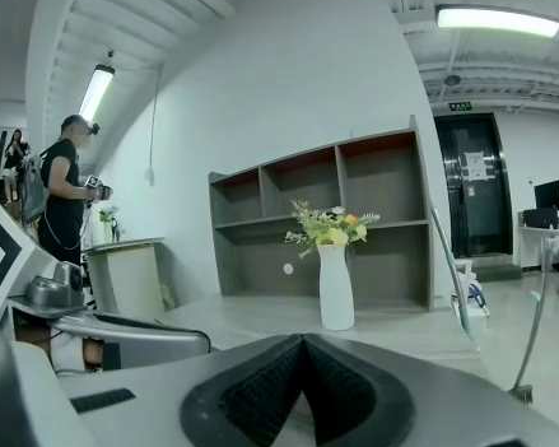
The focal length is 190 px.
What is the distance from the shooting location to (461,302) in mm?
401

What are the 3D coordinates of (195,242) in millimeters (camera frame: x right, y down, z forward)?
(-547, 117, 1208)

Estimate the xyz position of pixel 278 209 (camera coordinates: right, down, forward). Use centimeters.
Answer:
(-0.6, -6.1, 82.8)

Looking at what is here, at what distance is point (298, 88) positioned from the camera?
2.645 feet

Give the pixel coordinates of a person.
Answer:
[61,195]

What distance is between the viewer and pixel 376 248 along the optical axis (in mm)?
642

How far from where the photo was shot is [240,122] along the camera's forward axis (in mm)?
994

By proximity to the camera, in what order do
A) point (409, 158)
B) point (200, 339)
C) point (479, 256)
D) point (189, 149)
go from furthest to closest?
point (479, 256)
point (189, 149)
point (409, 158)
point (200, 339)

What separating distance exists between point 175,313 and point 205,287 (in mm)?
467

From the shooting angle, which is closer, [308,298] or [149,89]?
[308,298]

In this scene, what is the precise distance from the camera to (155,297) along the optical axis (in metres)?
1.038

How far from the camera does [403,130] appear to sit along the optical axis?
18.98 inches

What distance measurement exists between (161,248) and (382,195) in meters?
1.627

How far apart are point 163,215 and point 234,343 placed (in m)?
1.328

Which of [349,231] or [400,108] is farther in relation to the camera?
[400,108]

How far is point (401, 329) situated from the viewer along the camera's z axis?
392mm

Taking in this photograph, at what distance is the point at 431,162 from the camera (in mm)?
535

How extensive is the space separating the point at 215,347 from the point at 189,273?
3.060ft
